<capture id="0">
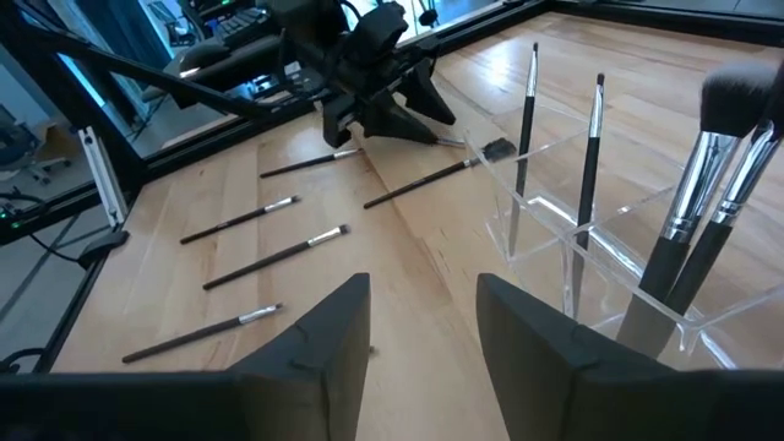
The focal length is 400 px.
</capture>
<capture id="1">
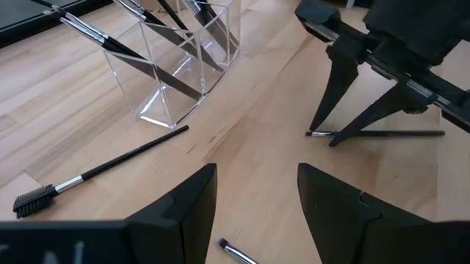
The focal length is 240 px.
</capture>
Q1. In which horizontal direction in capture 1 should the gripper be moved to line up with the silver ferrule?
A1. left

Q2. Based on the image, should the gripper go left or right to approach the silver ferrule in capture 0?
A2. right

